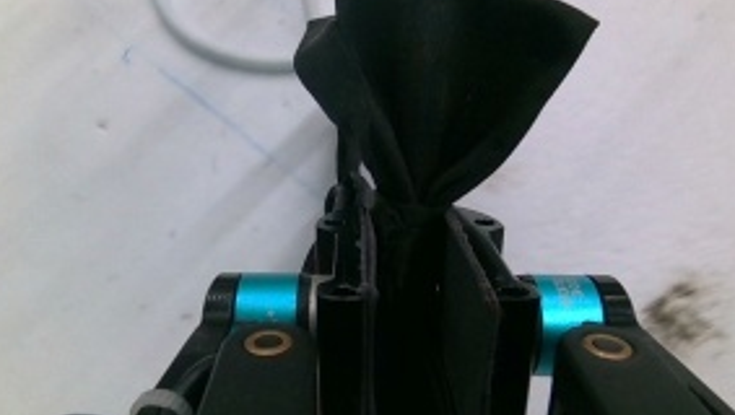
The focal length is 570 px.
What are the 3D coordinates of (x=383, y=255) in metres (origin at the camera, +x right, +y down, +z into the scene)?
(0.002, 0.008, 0.090)

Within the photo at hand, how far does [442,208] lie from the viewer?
0.089 m

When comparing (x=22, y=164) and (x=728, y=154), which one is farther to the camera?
(x=22, y=164)

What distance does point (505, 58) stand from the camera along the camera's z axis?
0.265 ft

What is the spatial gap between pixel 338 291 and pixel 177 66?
0.181 meters

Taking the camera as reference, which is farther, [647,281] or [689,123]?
[689,123]

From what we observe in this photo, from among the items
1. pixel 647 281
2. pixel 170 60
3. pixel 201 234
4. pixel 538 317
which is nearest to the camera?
pixel 538 317

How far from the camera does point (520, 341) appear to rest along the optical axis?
0.074 m

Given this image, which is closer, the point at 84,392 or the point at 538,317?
the point at 538,317

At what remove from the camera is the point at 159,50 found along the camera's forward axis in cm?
23.4

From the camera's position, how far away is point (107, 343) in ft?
0.605

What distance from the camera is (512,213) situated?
190mm

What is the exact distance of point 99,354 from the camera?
183 millimetres

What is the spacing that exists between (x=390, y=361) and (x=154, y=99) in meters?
0.173

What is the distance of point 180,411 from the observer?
0.208ft

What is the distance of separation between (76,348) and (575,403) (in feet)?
0.569

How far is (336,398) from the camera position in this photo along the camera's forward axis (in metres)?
0.078

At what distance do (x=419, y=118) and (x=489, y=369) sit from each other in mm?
36

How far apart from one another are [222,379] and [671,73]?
203 mm

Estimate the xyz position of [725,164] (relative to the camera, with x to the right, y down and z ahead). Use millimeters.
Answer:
(119, -14, 191)

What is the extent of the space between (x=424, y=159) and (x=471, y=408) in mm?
37

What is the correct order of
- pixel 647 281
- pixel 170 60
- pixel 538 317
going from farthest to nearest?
pixel 170 60, pixel 647 281, pixel 538 317

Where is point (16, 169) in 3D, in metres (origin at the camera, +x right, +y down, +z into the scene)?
(-0.138, -0.015, 0.217)
